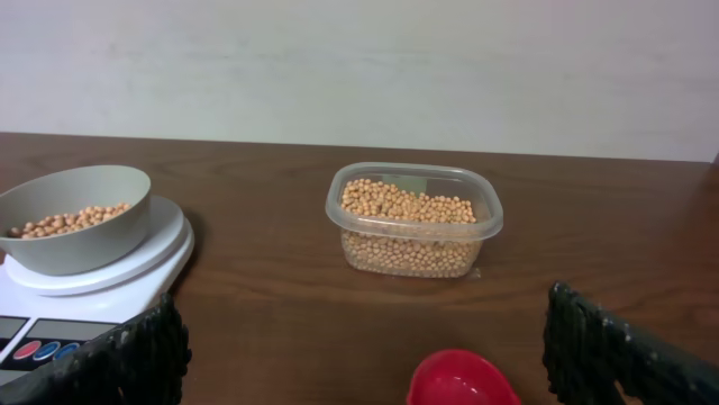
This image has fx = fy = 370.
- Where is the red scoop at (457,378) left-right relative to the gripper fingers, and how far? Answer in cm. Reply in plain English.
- Relative to the jaws, the side-to-side position of the red scoop at (457,378) is 6.7cm right.
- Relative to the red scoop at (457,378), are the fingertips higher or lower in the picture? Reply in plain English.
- The fingertips are higher in the picture.
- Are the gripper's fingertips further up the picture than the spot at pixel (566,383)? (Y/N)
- Y.
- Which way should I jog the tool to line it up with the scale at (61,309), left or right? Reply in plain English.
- The side of the gripper that the scale at (61,309) is on is the left.
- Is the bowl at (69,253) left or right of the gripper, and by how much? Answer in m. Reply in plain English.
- Compared with the fingertips, the bowl at (69,253) sits off to the side by 0.217m left.
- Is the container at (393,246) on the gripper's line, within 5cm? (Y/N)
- N
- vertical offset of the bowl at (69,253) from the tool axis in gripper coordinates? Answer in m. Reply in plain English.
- The up/down move of the end effector in its own frame that lines it up with the bowl at (69,253) is 0.078m down.
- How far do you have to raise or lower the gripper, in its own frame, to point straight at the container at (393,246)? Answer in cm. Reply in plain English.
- For the arm to point straight at the container at (393,246), its up/down shift in gripper coordinates is 10.1cm down.
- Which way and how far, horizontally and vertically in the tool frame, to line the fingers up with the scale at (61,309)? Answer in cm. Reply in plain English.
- The in-plane displacement from the gripper axis to the scale at (61,309) amounts to 23.4cm left and 12.6cm down.
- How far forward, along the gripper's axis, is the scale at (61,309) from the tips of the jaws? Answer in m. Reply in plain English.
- Projected onto the approach axis, the distance from the fingertips to the scale at (61,309) comes to 0.150m.
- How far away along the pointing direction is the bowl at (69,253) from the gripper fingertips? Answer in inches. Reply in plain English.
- Projected onto the approach axis, the distance from the fingertips to the bowl at (69,253) comes to 6.2in.
